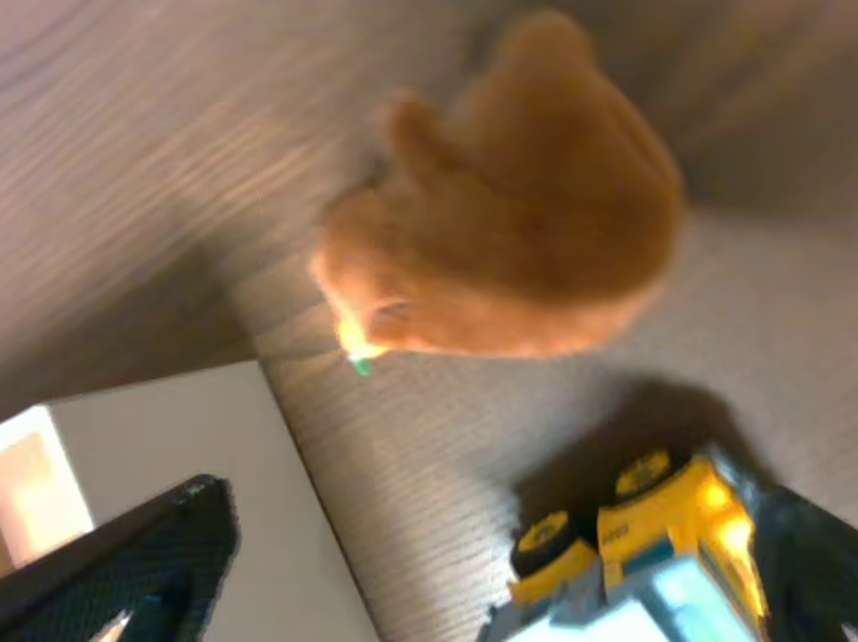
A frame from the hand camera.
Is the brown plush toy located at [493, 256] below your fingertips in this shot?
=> no
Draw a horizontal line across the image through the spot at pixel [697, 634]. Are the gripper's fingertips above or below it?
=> above
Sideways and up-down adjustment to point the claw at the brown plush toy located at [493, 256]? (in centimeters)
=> 0.2 right, 1.8 up
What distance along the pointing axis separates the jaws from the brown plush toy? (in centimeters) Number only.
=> 8.1
